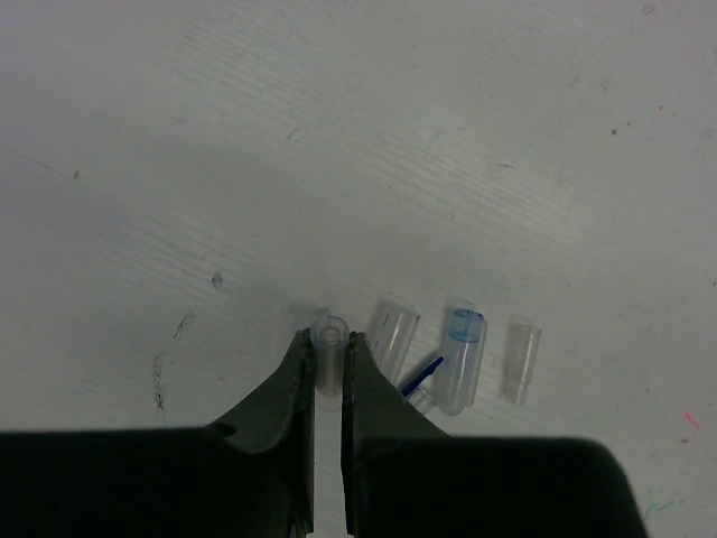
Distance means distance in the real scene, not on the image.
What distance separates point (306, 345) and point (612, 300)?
0.13 m

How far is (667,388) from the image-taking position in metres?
0.19

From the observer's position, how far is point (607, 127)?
169 millimetres

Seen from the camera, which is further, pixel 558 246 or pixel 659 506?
pixel 558 246

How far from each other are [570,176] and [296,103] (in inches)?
4.30

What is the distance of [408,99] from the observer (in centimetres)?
16.1

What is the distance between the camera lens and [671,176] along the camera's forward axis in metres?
0.17

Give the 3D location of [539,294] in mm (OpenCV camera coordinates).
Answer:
(71, 9, 178)

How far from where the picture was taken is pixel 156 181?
0.16 metres

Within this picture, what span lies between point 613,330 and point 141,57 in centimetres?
21.1

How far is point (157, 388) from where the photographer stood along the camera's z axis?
0.17 meters

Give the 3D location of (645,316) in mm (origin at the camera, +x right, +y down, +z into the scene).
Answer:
(120, 19, 184)

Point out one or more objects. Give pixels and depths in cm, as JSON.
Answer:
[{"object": "table", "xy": [336, 135], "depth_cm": 16.1}]

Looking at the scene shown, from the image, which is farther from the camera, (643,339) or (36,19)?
(643,339)

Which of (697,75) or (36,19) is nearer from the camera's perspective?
(36,19)

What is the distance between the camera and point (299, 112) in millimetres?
158

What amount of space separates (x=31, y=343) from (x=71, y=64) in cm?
10.3

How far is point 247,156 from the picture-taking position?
0.16 meters
